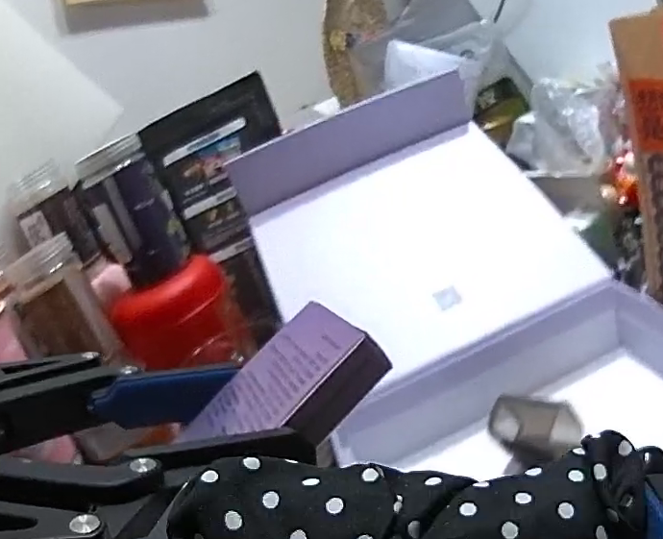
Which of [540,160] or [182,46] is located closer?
[540,160]

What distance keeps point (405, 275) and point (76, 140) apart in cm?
38.0

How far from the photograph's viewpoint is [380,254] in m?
0.452

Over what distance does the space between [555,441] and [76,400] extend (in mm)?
252

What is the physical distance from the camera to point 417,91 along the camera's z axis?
0.508 meters

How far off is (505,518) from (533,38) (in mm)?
1087

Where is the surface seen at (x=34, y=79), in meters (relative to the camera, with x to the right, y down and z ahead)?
(-0.315, -0.199, 0.541)

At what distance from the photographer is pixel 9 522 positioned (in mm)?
108

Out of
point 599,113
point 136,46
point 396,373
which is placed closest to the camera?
point 396,373

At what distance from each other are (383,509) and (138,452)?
8.0 cm

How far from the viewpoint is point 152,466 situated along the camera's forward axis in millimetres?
134

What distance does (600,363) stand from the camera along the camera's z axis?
391mm

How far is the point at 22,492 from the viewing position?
125 millimetres

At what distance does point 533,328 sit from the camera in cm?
38.0

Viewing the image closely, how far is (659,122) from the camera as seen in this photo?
11.49 inches

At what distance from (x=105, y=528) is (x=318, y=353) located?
85mm

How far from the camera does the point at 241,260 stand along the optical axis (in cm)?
54.9

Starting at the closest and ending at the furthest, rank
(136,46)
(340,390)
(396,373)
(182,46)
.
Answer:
(340,390) < (396,373) < (136,46) < (182,46)

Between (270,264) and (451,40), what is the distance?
0.380 m

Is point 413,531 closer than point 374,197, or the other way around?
point 413,531

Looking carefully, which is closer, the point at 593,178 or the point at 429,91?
the point at 593,178

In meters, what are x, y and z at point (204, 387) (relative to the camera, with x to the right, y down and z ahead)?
(-0.046, 0.041, 0.204)

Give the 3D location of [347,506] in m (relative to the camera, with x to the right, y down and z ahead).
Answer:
(0.002, 0.038, 0.090)
